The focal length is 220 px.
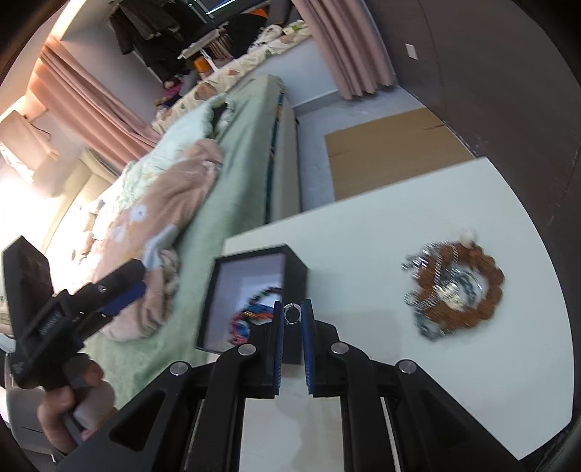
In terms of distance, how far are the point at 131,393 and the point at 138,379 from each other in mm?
49

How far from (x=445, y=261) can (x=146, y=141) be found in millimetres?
2146

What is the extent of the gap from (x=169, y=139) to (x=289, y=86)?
1.01 m

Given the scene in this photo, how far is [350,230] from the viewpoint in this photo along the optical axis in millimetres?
266

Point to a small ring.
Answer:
(291, 313)

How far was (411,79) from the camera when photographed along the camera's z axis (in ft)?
3.00

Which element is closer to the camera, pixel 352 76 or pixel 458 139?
pixel 458 139

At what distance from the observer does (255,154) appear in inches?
23.72

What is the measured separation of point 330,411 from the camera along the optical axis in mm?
170

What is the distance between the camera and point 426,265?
0.18m

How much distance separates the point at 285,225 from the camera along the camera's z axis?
32.2 cm

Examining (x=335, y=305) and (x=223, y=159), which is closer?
(x=335, y=305)

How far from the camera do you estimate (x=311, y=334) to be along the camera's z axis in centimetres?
9.2

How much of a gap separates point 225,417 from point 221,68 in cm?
184.7

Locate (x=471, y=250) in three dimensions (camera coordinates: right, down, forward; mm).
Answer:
(170, 2, 158)

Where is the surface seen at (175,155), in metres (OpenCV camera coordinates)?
(-0.428, -0.345, 0.701)

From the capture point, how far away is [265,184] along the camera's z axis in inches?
23.94

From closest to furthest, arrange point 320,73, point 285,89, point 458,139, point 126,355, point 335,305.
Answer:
1. point 335,305
2. point 126,355
3. point 458,139
4. point 320,73
5. point 285,89
